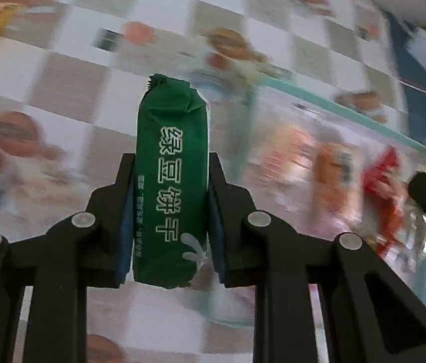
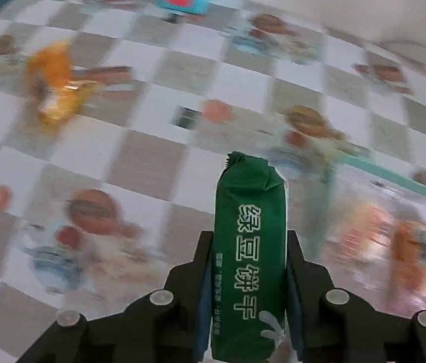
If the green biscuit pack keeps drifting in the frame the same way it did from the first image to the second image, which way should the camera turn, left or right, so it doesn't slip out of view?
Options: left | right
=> right
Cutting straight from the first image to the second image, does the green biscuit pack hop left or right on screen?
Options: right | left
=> right
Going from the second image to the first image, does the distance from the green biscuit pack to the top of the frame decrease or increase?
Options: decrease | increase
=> decrease
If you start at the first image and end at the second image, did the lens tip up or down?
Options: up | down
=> up
